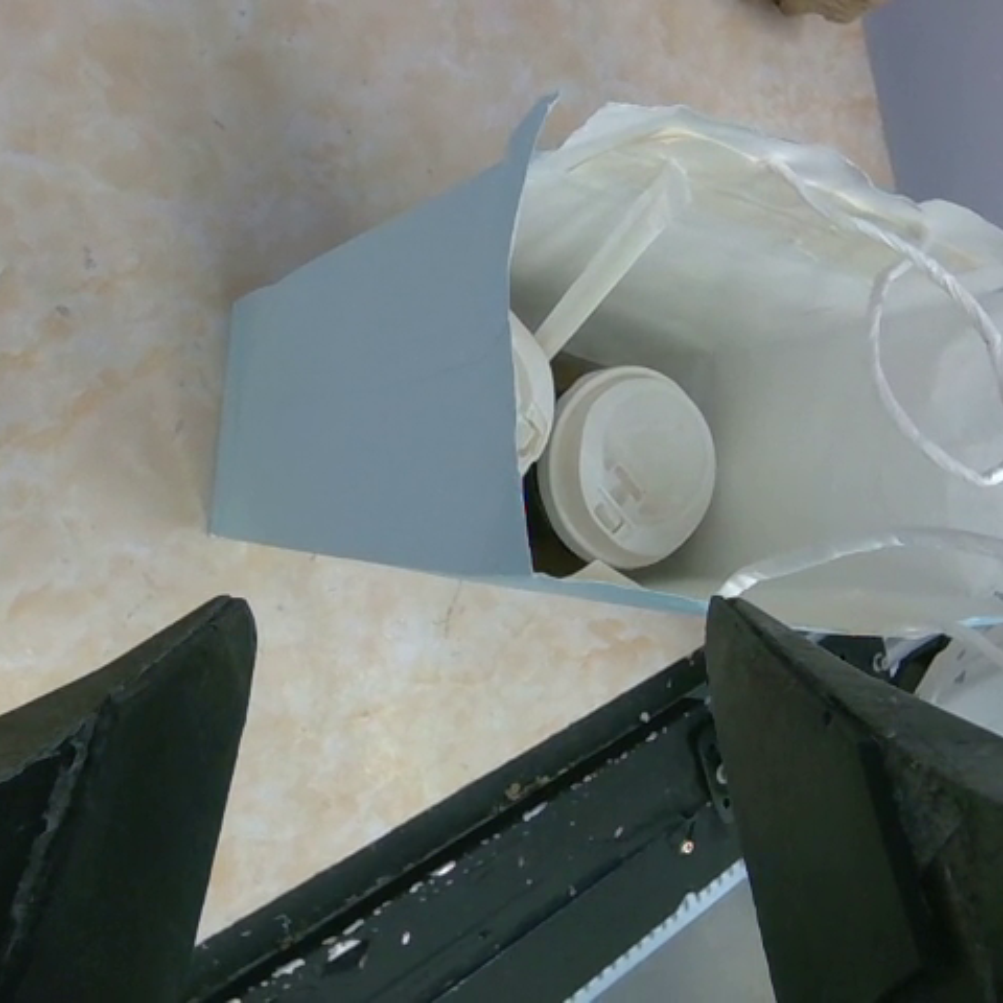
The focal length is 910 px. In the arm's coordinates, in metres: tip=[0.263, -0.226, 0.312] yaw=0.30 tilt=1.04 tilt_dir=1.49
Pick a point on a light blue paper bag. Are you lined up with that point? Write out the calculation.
Light blue paper bag: at (370, 400)
Spot straight below the gripper: (122, 576)
Gap right in the image ≈ 0.038 m
Gap up in the image ≈ 0.057 m
Image right, in the arm's axes = (cos(yaw), sin(yaw)) = (cos(0.30), sin(0.30)) = (0.955, 0.296)
Image up, in the arm's axes = (-sin(yaw), cos(yaw)) = (-0.296, 0.955)
Move = gap right × image right + gap up × image up = 0.038 × (0.955, 0.296) + 0.057 × (-0.296, 0.955) = (0.019, 0.066) m
Goal = tip + move = (0.263, -0.226) + (0.019, 0.066) = (0.282, -0.160) m
Length of the move = √(0.019² + 0.066²) = 0.069 m
Lined up (within 0.02 m)? 0.069 ≥ 0.02, so no
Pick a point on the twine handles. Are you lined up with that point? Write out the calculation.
Twine handles: at (945, 358)
Spot straight below the gripper: (122, 576)
Gap right in the image ≈ 0.242 m
Gap up in the image ≈ 0.083 m
Image right, in the arm's axes = (cos(yaw), sin(yaw)) = (cos(0.30), sin(0.30)) = (0.955, 0.296)
Image up, in the arm's axes = (-sin(yaw), cos(yaw)) = (-0.296, 0.955)
Move = gap right × image right + gap up × image up = 0.242 × (0.955, 0.296) + 0.083 × (-0.296, 0.955) = (0.207, 0.151) m
Goal = tip + move = (0.263, -0.226) + (0.207, 0.151) = (0.470, -0.075) m
Length of the move = √(0.207² + 0.151²) = 0.256 m
Lined up (within 0.02 m)? 0.256 ≥ 0.02, so no
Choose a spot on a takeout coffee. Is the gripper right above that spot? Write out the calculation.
Takeout coffee: at (634, 464)
Spot straight below the gripper: (122, 576)
Gap right in the image ≈ 0.188 m
Gap up in the image ≈ 0.050 m
Image right, in the arm's axes = (cos(yaw), sin(yaw)) = (cos(0.30), sin(0.30)) = (0.955, 0.296)
Image up, in the arm's axes = (-sin(yaw), cos(yaw)) = (-0.296, 0.955)
Move = gap right × image right + gap up × image up = 0.188 × (0.955, 0.296) + 0.050 × (-0.296, 0.955) = (0.165, 0.103) m
Goal = tip + move = (0.263, -0.226) + (0.165, 0.103) = (0.428, -0.123) m
Length of the move = √(0.165² + 0.103²) = 0.195 m
Lined up (within 0.02 m)? 0.195 ≥ 0.02, so no
